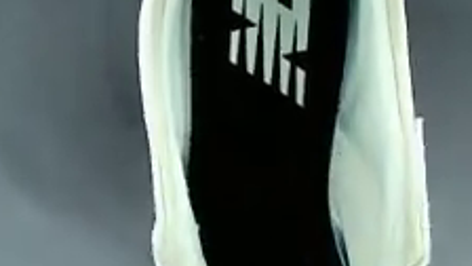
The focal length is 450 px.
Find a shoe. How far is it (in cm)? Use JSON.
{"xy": [291, 210], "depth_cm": 18.2}
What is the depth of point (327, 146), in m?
0.174
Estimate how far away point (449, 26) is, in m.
0.197
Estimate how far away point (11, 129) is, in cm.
20.5
